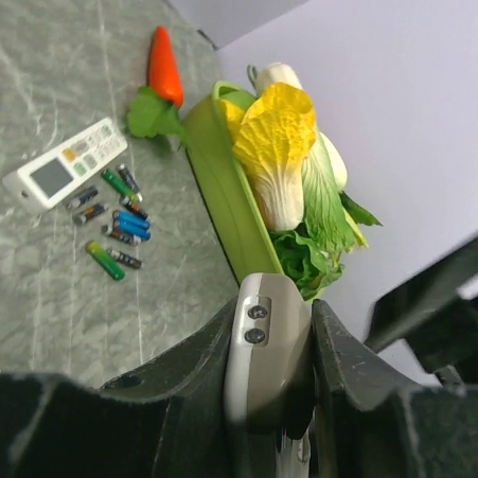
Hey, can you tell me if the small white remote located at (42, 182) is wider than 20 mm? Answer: yes
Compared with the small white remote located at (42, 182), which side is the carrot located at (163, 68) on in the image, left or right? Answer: right
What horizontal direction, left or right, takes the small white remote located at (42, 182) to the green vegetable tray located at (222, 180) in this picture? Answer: right
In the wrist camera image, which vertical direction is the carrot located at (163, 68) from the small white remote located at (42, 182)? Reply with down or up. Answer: up
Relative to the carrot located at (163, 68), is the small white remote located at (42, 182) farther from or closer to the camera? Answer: closer
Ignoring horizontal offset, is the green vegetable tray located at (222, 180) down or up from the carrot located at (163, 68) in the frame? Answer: down
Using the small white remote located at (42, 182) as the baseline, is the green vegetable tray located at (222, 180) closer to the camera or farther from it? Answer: farther
